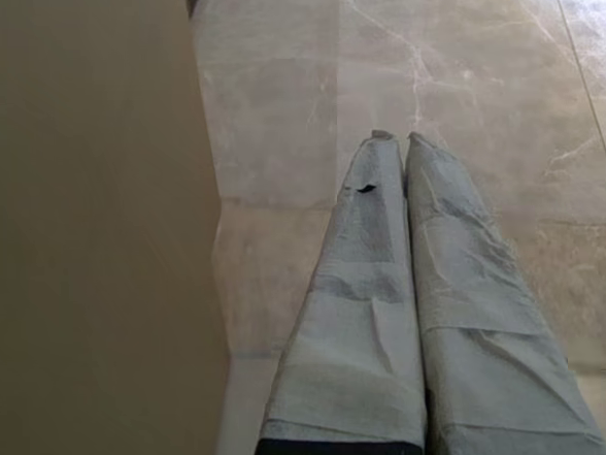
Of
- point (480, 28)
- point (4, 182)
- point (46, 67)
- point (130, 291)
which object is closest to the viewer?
point (4, 182)

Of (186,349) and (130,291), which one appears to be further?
(186,349)

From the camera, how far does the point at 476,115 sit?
114.8 cm

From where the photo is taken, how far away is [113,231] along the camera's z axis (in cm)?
44.6

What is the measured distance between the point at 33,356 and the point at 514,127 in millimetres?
952

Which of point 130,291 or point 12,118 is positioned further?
point 130,291

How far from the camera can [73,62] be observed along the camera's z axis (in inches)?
14.72

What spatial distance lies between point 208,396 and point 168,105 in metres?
0.331

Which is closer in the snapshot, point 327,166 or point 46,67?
point 46,67

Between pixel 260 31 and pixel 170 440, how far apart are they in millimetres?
926

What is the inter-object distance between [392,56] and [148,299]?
0.875 m

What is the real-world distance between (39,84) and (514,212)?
0.806 meters

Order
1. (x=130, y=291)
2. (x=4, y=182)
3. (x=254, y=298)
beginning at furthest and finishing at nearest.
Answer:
(x=254, y=298), (x=130, y=291), (x=4, y=182)

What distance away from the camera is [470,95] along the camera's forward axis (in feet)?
3.877

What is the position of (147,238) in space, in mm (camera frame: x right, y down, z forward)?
(-119, 8, 524)

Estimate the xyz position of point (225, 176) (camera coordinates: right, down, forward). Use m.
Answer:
(-0.122, -0.081, 1.067)

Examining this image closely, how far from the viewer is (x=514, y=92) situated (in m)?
1.184

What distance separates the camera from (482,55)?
4.134 ft

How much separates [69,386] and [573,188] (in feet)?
2.827

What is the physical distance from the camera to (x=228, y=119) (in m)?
1.155

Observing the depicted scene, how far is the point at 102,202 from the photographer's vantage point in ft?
1.388

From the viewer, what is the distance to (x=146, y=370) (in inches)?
20.85

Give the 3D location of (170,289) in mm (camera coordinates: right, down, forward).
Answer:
(-113, 52, 587)
